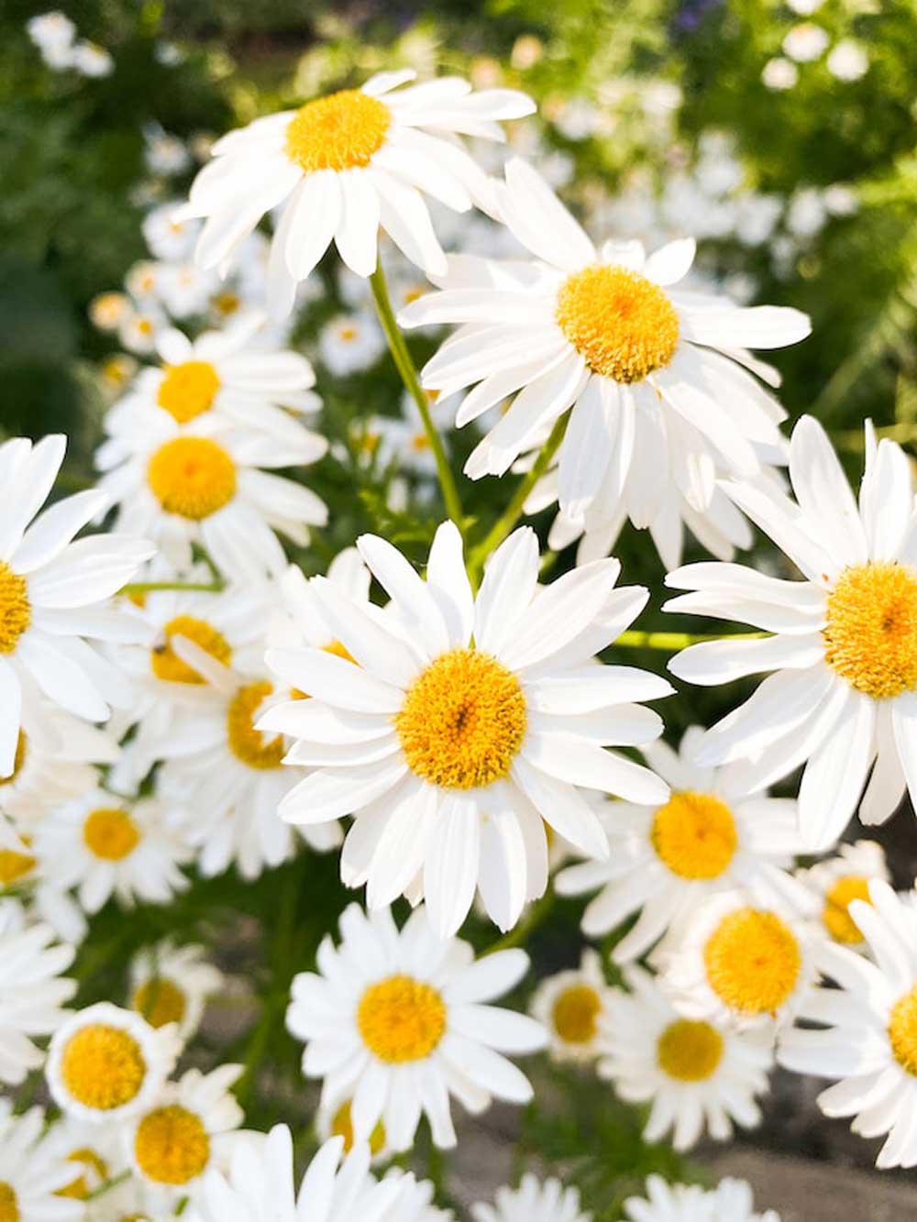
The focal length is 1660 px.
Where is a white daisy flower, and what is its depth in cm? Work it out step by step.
Location: (468, 723)
Opposite edges: (343, 877), (603, 562)
Span in pixels = sqrt((603 - 343)^2 + (877 - 562)^2) = 408 px
Real span: about 5.5 cm
Distance = focal length * real span / span in pixels = 1660 * 5.5 / 408 = 22.4 cm
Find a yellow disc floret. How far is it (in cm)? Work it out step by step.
Location: (462, 721)
Opposite edges: (443, 787), (483, 654)
Span in pixels = sqrt((483 - 443)^2 + (787 - 654)^2) = 139 px
Real span: about 1.9 cm
Distance = focal length * real span / span in pixels = 1660 * 1.9 / 139 = 22.7 cm
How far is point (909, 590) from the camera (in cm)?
22.7
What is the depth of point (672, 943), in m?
0.283
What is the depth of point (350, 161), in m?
0.247
